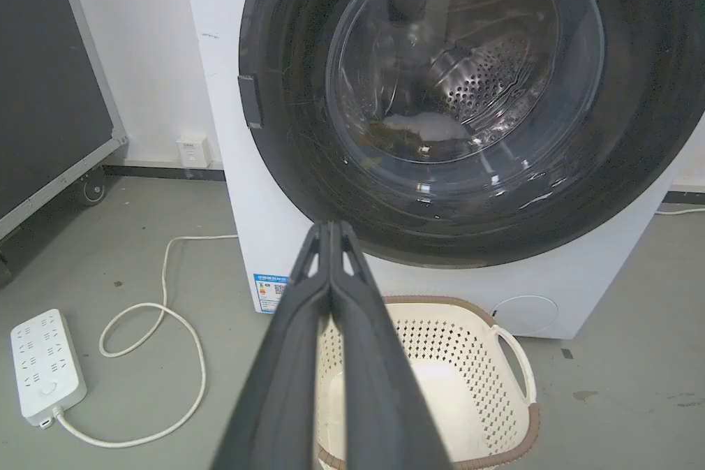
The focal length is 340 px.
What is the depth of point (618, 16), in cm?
31.4
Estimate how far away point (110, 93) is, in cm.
106.8
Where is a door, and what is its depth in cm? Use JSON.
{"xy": [289, 156], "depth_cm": 44.8}
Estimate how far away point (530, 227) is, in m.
0.44
